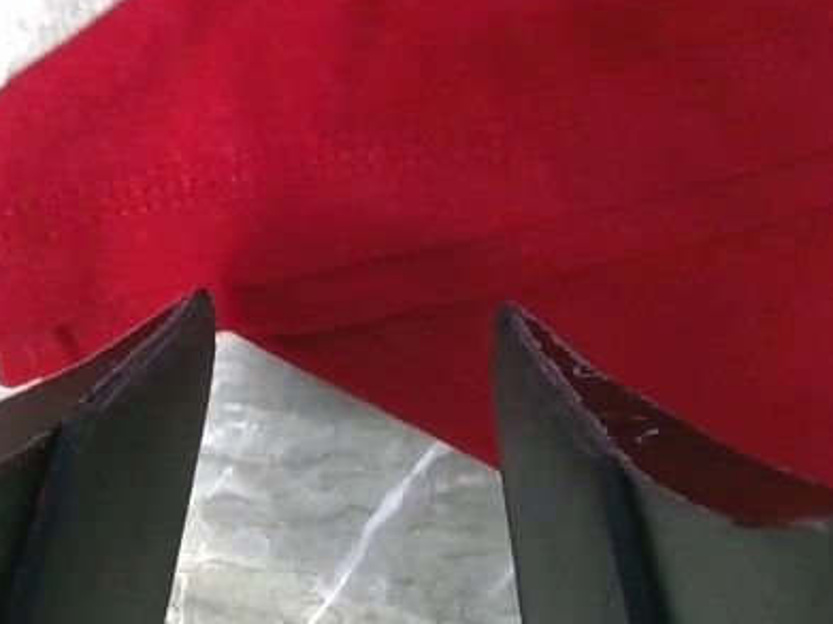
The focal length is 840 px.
What is the distance that the fingertips are from the red cloth @ column 652, row 35, in mm?
It's 71 mm.
